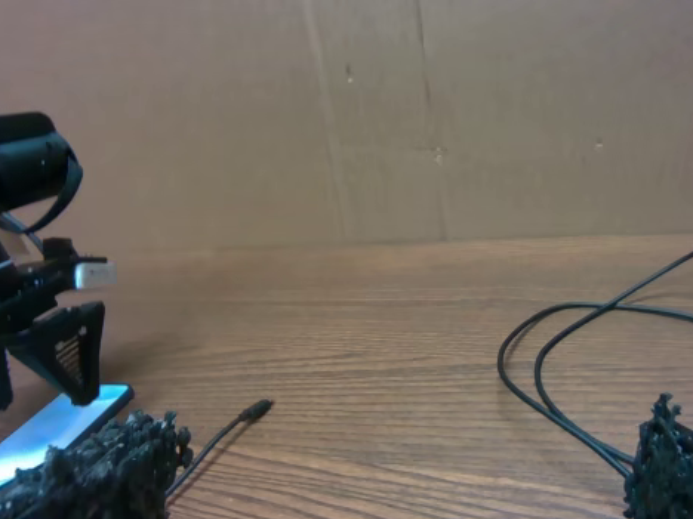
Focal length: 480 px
Am I, at my fingertips, closer than 43 inches to the phone?
Answer: Yes
